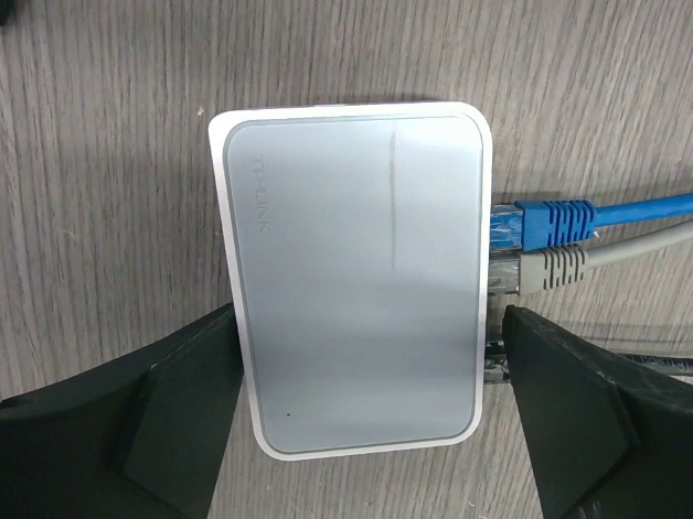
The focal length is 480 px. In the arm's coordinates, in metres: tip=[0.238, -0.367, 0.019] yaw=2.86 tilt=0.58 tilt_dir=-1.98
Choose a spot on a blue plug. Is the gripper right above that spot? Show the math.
Blue plug: at (545, 218)
Where the gripper would land: (373, 313)
Gap right in the picture ≈ 0.049 m
Gap up in the picture ≈ 0.032 m
Picture right, in the arm's axes = (cos(yaw), sin(yaw)) = (cos(2.86), sin(2.86)) = (-0.961, 0.278)
Picture up, in the arm's axes = (-sin(yaw), cos(yaw)) = (-0.278, -0.961)
Move = gap right × picture right + gap up × picture up = 0.049 × (-0.961, 0.278) + 0.032 × (-0.278, -0.961) = (-0.056, -0.017) m
Target = tip + move = (0.238, -0.367) + (-0.056, -0.017) = (0.182, -0.384) m
Distance to move = √((-0.056)² + (-0.017)²) = 0.059 m
Lined up (within 0.02 m)? 0.059 ≥ 0.02, so no
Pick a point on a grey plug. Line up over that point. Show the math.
Grey plug: at (547, 266)
Where the gripper would land: (373, 313)
Gap right in the picture ≈ 0.051 m
Gap up in the picture ≈ 0.017 m
Picture right, in the arm's axes = (cos(yaw), sin(yaw)) = (cos(2.86), sin(2.86)) = (-0.961, 0.278)
Picture up, in the arm's axes = (-sin(yaw), cos(yaw)) = (-0.278, -0.961)
Move = gap right × picture right + gap up × picture up = 0.051 × (-0.961, 0.278) + 0.017 × (-0.278, -0.961) = (-0.054, -0.002) m
Target = tip + move = (0.238, -0.367) + (-0.054, -0.002) = (0.184, -0.369) m
Distance to move = √((-0.054)² + (-0.002)²) = 0.054 m
Lined up to begin with (within 0.02 m)? 0.054 ≥ 0.02, so no
